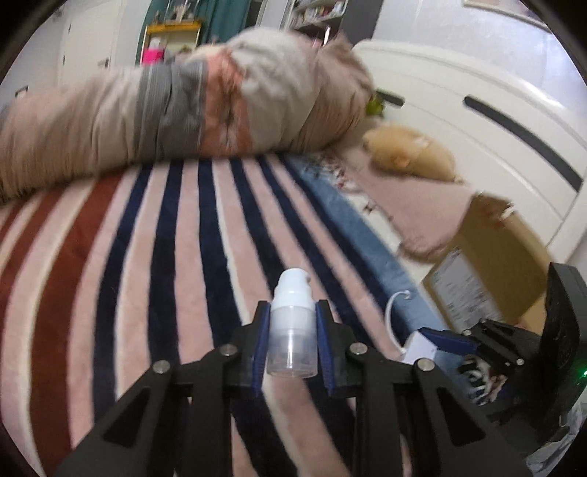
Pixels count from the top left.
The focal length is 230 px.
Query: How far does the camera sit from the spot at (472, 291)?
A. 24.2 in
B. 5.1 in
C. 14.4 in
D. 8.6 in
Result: D. 8.6 in
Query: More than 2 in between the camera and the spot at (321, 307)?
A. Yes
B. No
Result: A. Yes
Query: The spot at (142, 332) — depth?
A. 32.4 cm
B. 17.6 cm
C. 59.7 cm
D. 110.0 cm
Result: B. 17.6 cm
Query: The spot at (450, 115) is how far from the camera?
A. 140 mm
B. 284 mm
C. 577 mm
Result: C. 577 mm
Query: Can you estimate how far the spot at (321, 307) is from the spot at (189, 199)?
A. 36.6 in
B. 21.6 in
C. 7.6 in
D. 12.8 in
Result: D. 12.8 in
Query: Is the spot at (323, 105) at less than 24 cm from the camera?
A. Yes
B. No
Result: B. No
